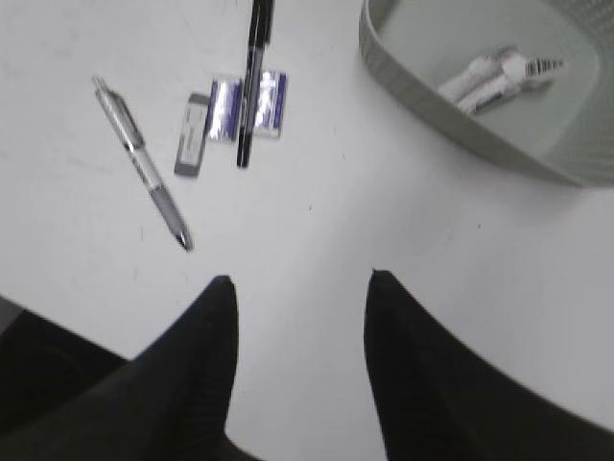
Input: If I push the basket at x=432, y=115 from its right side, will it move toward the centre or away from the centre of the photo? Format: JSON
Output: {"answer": "toward the centre"}
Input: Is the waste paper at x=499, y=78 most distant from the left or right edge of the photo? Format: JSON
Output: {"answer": "left"}
